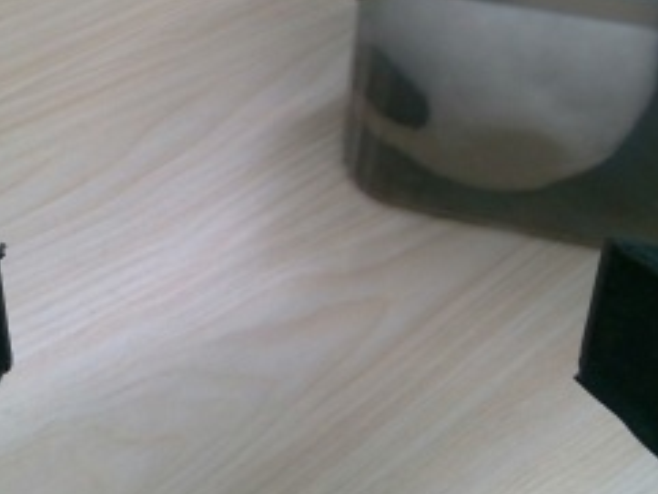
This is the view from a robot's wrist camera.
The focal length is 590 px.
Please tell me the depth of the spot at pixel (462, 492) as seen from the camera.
8.3 inches
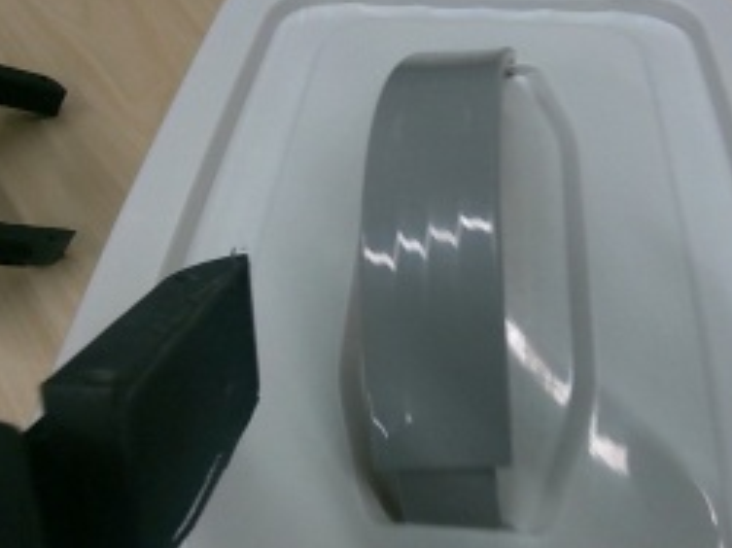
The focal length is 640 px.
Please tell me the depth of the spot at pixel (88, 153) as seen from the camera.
14.3 inches
